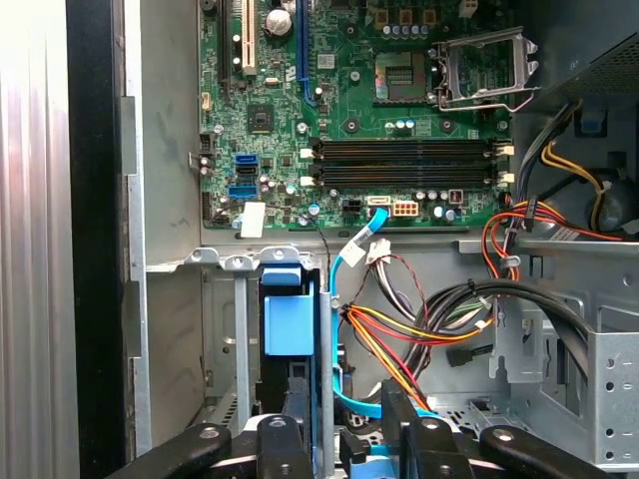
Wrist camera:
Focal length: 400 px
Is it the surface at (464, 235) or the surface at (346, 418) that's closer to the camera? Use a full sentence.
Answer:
Of the surface at (464, 235) and the surface at (346, 418), the camera is closer to the surface at (346, 418).
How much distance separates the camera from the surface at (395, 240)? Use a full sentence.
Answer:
The surface at (395, 240) has a depth from the camera of 12.6 inches.
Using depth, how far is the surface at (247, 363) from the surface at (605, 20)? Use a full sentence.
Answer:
The straight-line distance between the surface at (247, 363) and the surface at (605, 20) is 10.3 inches.
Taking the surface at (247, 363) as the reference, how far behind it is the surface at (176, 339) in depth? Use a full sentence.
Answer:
Seen from the camera, the surface at (176, 339) lies further off than the surface at (247, 363) by about 3.4 inches.
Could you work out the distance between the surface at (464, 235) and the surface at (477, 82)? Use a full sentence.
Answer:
The direct distance between the surface at (464, 235) and the surface at (477, 82) works out to 4.7 inches.
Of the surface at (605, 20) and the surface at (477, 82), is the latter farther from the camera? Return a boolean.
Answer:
True
